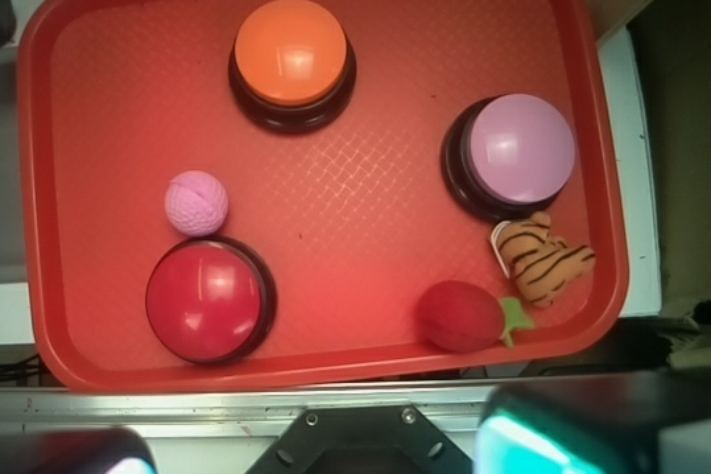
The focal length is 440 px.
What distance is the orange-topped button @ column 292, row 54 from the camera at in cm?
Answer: 26.4 centimeters.
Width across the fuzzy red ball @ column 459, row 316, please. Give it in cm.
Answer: 5.7 centimeters.
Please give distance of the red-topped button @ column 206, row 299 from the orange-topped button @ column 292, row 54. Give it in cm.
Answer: 15.9 centimeters.
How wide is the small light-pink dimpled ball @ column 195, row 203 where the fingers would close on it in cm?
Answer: 3.8 centimeters.
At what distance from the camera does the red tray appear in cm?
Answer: 29.7 centimeters.
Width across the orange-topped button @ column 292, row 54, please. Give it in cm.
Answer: 7.2 centimeters.
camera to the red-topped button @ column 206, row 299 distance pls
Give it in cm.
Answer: 26.2 centimeters.
